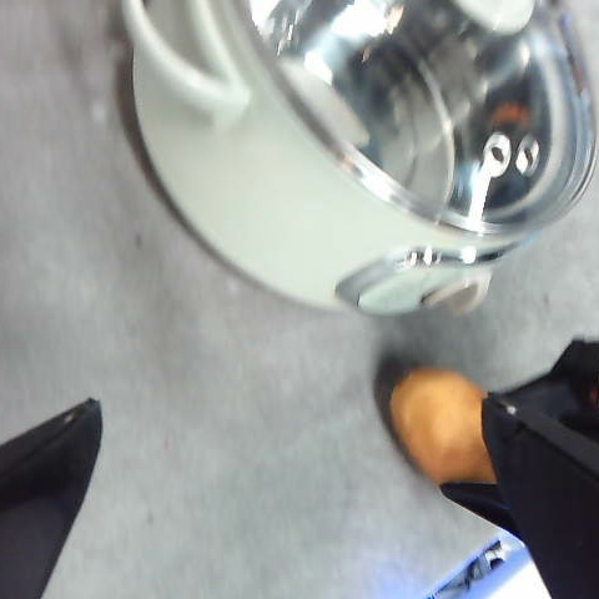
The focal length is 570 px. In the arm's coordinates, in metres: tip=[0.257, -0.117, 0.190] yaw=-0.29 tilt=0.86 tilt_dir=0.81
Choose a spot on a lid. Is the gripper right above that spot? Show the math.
Lid: pixel (451, 102)
Going straight down, the gripper lands at: (124, 479)
Gap right in the picture: about 0.185 m
Gap up in the picture: about 0.254 m
Picture right, in the arm's axes = (cos(yaw), sin(yaw)) = (cos(-0.29), sin(-0.29)) = (0.958, -0.286)
Picture up, in the arm's axes = (-sin(yaw), cos(yaw)) = (0.286, 0.958)
Move = gap right * picture right + gap up * picture up = 0.185 * (0.958, -0.286) + 0.254 * (0.286, 0.958) = (0.250, 0.190) m
New position = tip + move = (0.257, -0.117) + (0.250, 0.190) = (0.507, 0.073) m
Length of the move = sqrt(0.250^2 + 0.190^2) = 0.314 m
Lined up (within 0.02 m)? 0.314 >= 0.02, so no
